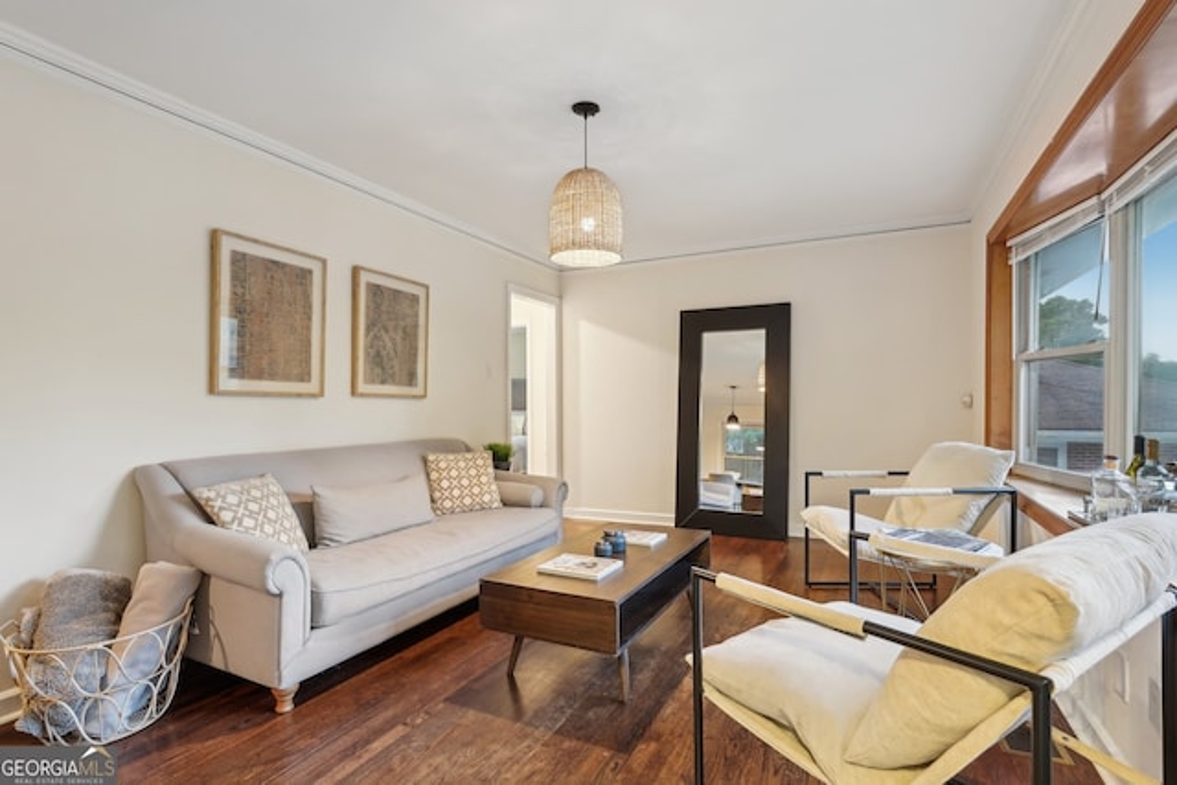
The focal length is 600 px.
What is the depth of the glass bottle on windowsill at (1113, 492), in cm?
187.9
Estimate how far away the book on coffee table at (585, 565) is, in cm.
241.6
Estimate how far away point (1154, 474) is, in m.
1.763
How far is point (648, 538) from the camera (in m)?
2.930
